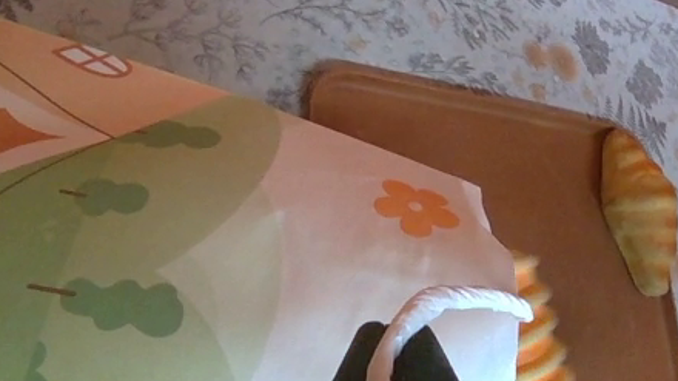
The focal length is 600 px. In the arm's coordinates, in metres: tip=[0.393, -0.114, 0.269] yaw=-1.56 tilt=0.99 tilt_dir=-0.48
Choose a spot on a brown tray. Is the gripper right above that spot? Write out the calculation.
Brown tray: at (504, 162)
Where the gripper would land: (88, 366)
Offset right in the image ≈ 0.292 m
Offset up in the image ≈ 0.159 m
Image right, in the arm's axes = (cos(yaw), sin(yaw)) = (cos(-1.56), sin(-1.56)) = (0.011, -1.000)
Image up, in the arm's axes = (-sin(yaw), cos(yaw)) = (1.000, 0.011)
Move = offset right × image right + offset up × image up = 0.292 × (0.011, -1.000) + 0.159 × (1.000, 0.011) = (0.162, -0.290) m
Target = tip + move = (0.393, -0.114) + (0.162, -0.290) = (0.555, -0.404) m
Distance to move = √(0.162² + (-0.290)²) = 0.332 m
Lined up (within 0.02 m)? 0.332 ≥ 0.02, so no
